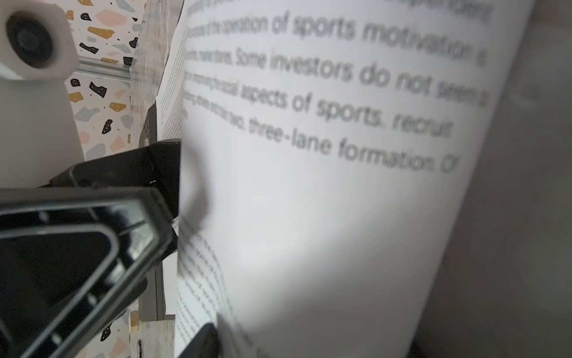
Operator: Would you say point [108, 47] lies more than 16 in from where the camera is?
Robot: yes
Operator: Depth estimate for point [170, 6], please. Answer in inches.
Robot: 15.6 in
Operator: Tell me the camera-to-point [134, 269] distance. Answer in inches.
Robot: 3.1 in
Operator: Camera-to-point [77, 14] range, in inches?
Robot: 25.6 in
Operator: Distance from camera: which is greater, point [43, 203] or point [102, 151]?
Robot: point [102, 151]
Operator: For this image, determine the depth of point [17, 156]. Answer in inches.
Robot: 5.0 in
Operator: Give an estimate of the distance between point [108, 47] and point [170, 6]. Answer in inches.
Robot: 19.1 in
